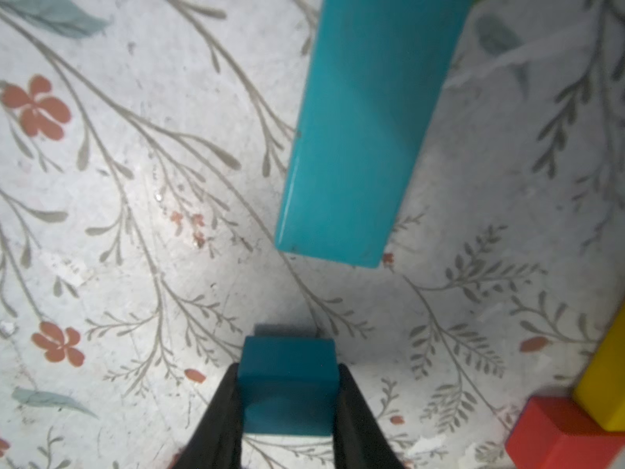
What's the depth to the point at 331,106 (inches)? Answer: 2.2 in
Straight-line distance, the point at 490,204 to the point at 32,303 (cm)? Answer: 15.1 cm
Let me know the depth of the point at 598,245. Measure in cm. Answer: 9.7 cm
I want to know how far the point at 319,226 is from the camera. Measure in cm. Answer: 6.6 cm
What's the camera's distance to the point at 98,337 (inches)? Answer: 3.4 in
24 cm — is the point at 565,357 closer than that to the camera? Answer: Yes
